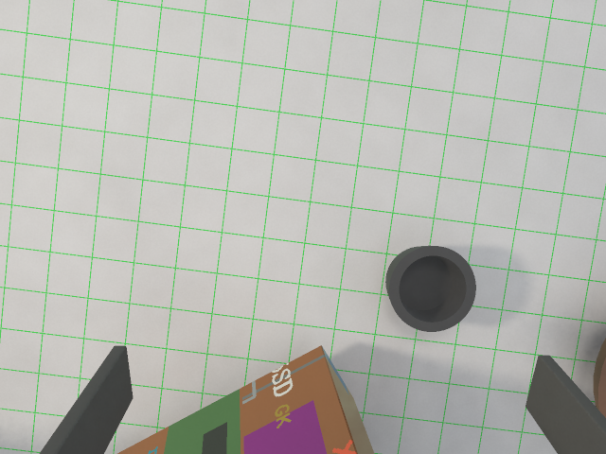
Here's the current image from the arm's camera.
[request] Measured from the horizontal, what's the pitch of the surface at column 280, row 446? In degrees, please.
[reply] approx. 73°
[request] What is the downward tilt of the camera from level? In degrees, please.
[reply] approx. 86°
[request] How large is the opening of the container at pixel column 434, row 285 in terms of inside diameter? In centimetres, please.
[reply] approx. 2.9 centimetres
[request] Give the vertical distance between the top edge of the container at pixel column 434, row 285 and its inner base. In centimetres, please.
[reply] approx. 1.3 centimetres
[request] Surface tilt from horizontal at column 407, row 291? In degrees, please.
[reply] approx. 0°
